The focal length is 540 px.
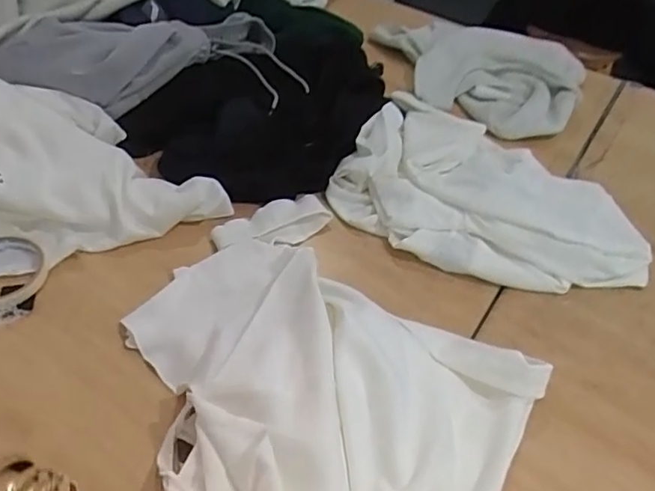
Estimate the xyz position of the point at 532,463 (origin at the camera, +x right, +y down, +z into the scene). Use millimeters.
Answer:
(171, 183, 461)

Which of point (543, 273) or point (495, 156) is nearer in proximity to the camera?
point (543, 273)

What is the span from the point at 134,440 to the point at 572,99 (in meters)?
0.825

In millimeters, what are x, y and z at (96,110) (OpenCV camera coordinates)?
(-289, -169, 665)

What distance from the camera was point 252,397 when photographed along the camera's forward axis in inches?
15.65

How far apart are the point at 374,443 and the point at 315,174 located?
358 mm

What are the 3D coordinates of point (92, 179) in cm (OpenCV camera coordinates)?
(-26.2, -7.4, 59.3)

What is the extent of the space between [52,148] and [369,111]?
1.323 feet

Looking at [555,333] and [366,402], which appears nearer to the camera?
[366,402]

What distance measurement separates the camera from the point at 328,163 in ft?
2.211

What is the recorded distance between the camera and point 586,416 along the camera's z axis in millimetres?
508

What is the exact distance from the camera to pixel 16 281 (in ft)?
1.745

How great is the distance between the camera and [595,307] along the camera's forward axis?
601 millimetres

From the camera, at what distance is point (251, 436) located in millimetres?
375

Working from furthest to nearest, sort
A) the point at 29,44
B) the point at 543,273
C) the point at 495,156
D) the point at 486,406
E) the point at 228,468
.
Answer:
the point at 495,156, the point at 29,44, the point at 543,273, the point at 486,406, the point at 228,468

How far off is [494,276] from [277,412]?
0.324 meters

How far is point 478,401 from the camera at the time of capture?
0.483 metres

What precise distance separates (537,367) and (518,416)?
4.6 cm

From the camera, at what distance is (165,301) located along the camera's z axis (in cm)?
52.1

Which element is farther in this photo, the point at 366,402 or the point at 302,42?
the point at 302,42

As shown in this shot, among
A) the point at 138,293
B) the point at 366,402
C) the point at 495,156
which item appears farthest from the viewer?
the point at 495,156

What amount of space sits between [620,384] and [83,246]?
1.852 ft

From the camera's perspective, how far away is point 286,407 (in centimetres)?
39.1
